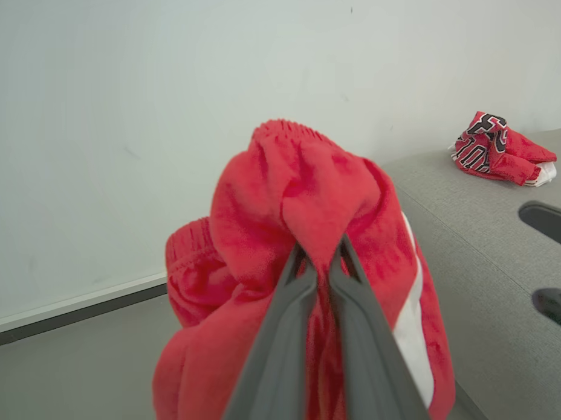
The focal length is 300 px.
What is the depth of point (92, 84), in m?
0.42
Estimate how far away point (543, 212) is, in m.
0.12
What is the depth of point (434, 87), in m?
0.77
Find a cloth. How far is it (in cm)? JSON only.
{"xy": [494, 153], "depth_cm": 55.3}
